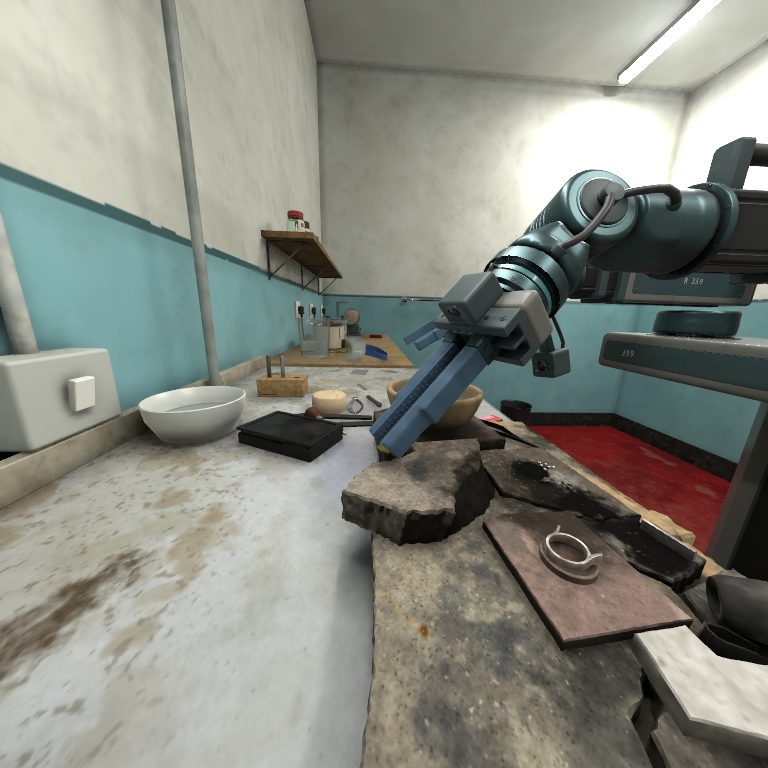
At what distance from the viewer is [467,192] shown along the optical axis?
2089 millimetres

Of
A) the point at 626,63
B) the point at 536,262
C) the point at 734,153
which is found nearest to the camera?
the point at 536,262

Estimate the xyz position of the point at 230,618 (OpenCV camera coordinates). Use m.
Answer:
(-0.087, 0.132, 0.159)

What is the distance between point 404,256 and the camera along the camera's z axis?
2.172 m

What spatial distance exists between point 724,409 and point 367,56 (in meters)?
3.201

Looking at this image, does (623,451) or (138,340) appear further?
(623,451)

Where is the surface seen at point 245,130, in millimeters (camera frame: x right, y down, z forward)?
(-393, -719, 800)

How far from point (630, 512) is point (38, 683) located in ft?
1.144

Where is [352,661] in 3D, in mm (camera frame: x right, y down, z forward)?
(-16, 139, 141)

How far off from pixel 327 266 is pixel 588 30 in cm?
201.4

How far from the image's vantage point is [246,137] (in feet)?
2.648

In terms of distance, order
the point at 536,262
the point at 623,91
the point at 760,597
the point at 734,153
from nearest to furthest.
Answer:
1. the point at 760,597
2. the point at 536,262
3. the point at 734,153
4. the point at 623,91

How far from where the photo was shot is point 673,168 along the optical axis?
2.116 m

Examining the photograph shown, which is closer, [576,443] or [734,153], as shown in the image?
[734,153]

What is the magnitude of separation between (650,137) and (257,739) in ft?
11.196

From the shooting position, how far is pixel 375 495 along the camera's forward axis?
18.1cm

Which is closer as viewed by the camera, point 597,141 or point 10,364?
point 10,364

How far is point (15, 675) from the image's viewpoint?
132mm

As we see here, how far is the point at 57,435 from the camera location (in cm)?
28.0

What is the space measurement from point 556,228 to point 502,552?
0.233m

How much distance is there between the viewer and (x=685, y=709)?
0.313 feet

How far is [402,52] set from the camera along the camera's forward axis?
1766mm

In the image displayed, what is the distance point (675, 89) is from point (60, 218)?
3.500 meters
